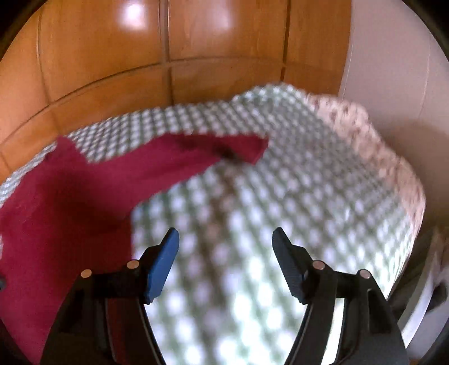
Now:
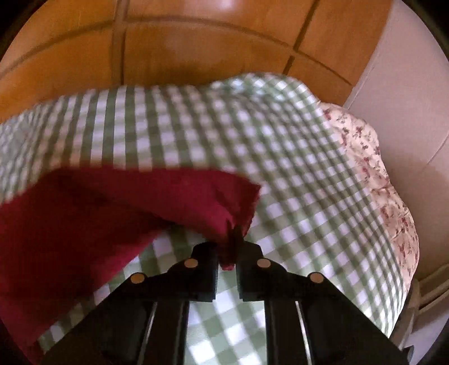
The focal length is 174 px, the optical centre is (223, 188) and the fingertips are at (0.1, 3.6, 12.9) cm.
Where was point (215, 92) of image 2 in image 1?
[236, 102]
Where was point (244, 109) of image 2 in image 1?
[255, 110]
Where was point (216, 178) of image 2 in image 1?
[240, 139]
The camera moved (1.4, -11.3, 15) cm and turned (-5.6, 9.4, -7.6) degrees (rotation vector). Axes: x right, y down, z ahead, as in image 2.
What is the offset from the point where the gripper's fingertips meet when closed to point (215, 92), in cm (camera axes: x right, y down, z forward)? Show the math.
Match in image 1: (236, 102)
Lens distortion: too large to triangulate
Depth by eye ≈ 28.4 cm
Right of the camera ≈ -1.4 cm
Down from the camera ≈ -17.6 cm
From the fingertips = (right, down, depth) - fingertips = (-1.4, -17.6, 28.4) - (0.1, 3.6, 12.9) = (-1.5, -21.2, 15.5) cm
Between the fingers? no
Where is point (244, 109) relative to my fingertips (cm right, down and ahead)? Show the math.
Match in image 1: (255, 110)
Lens distortion: too large to triangulate
Depth by eye ≈ 27.5 cm
Right of the camera ≈ 3.6 cm
Down from the camera ≈ -13.4 cm
From the fingertips = (right, down, depth) - fingertips = (3.6, -13.4, 27.5) - (0.1, 3.6, 12.9) = (3.5, -17.0, 14.6) cm
Between the fingers? no
